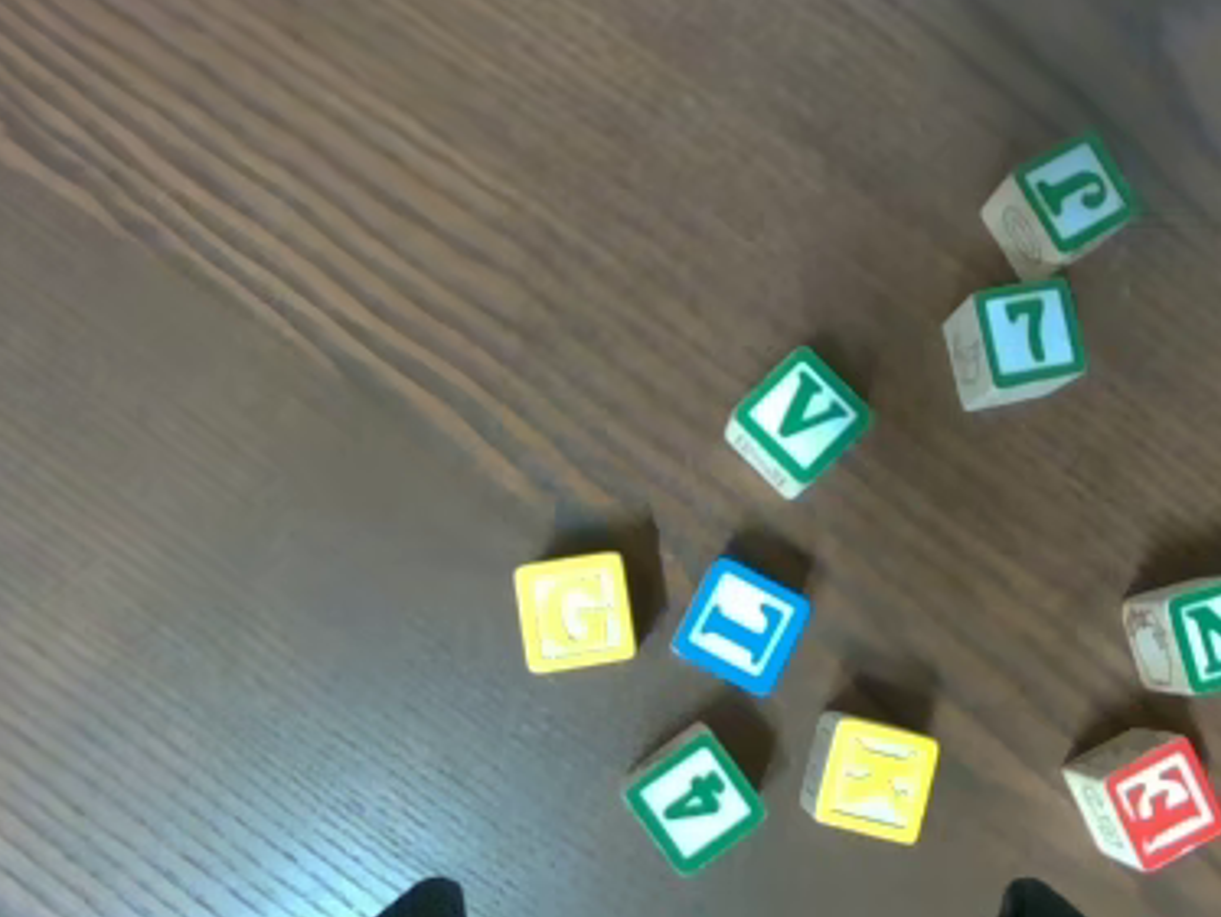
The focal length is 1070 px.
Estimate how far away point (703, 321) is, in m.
0.333
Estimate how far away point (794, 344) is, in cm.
33.5
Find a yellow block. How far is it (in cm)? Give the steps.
Location: (569, 589)
Opposite edges: (520, 621), (629, 604)
Apparent size = √((629 − 520)² + (621 − 604)²) = 110 px
True size ≈ 3.0 cm
Depth = focal length × true size / apparent size = 1070 × 3.0 / 110 = 29.2 cm
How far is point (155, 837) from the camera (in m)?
0.311
